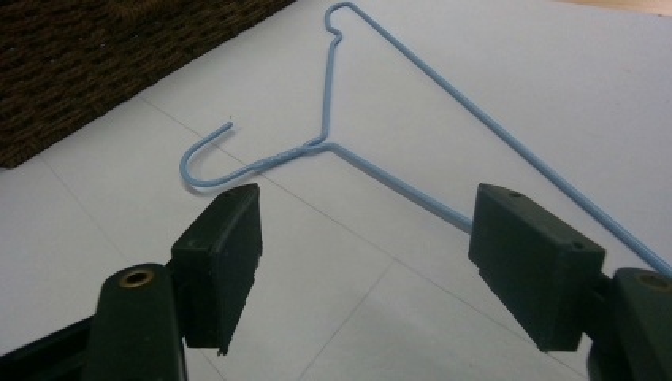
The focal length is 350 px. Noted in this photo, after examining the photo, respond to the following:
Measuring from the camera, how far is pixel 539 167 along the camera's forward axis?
0.197 metres

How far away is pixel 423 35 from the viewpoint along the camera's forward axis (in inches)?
12.20

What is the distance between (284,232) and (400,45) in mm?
205

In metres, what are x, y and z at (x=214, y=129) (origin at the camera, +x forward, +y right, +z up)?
(0.268, -0.094, 0.047)

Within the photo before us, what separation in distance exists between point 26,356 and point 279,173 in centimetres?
17.4

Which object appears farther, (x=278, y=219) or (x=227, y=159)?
(x=227, y=159)

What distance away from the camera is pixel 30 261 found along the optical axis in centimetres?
21.0

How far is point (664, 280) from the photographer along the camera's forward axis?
0.064 metres

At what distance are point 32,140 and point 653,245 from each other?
1.353 ft

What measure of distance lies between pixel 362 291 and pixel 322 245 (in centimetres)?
3.4

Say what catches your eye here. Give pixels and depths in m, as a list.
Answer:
- white tabletop [103, 262]: 0.201 m

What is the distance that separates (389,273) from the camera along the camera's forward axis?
0.171 meters

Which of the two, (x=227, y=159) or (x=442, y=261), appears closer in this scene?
(x=442, y=261)

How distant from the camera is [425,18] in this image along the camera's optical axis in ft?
1.078

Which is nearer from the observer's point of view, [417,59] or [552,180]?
[552,180]

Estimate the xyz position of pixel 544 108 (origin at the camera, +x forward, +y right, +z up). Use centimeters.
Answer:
(22.8, 13.9, 5.4)

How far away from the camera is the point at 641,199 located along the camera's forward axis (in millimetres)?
176

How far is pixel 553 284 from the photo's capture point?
0.227ft
